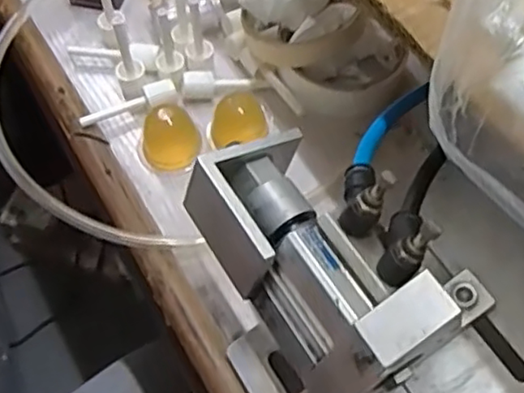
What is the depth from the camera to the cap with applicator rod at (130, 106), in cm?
40.0
